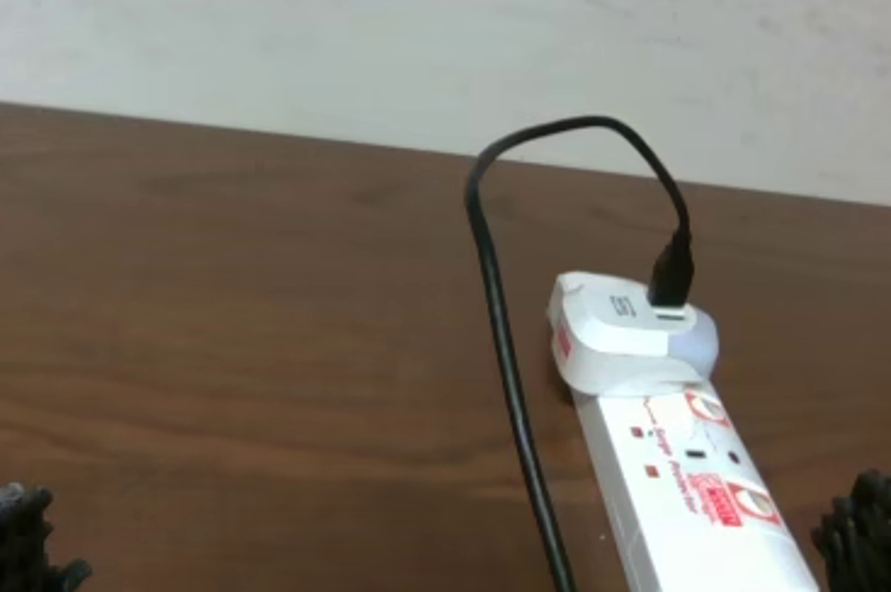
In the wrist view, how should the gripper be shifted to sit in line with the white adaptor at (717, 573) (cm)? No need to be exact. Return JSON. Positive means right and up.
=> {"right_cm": 10, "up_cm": -14}
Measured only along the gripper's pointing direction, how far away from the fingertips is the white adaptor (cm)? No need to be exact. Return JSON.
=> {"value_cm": 13}
